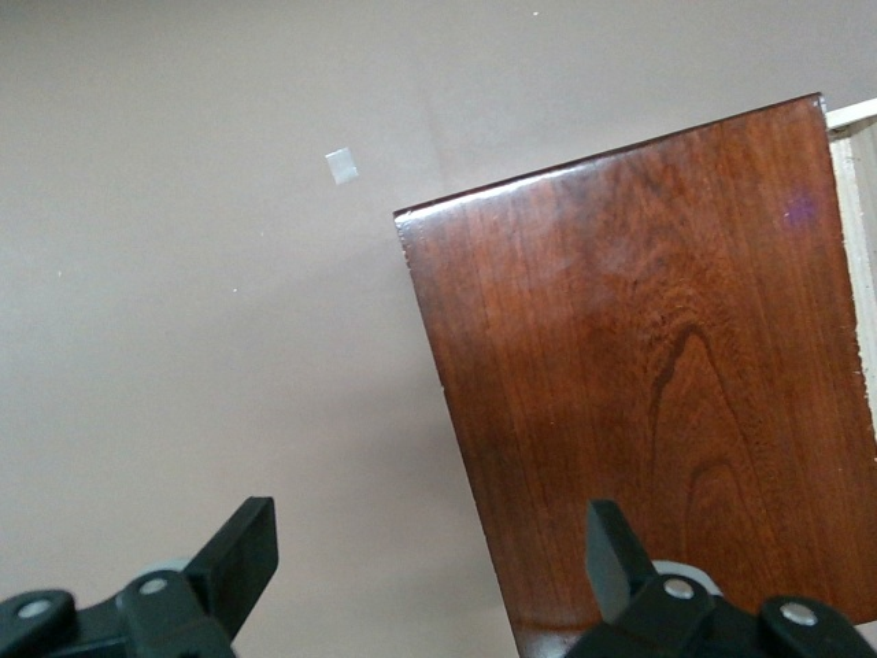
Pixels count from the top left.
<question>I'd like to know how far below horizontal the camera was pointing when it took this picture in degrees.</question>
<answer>82</answer>
